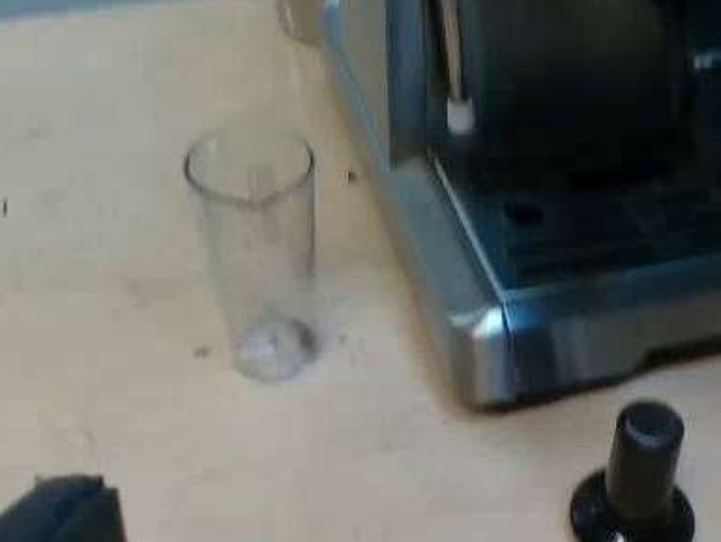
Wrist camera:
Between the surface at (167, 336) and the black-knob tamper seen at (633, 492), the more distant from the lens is the surface at (167, 336).
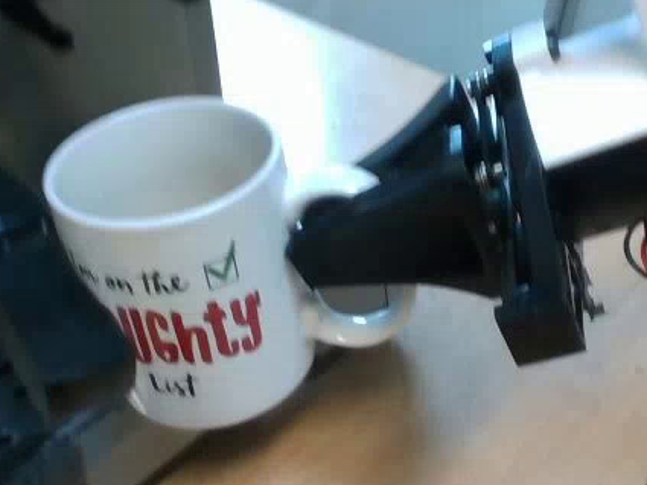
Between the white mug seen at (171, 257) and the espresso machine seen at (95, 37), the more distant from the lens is the espresso machine.
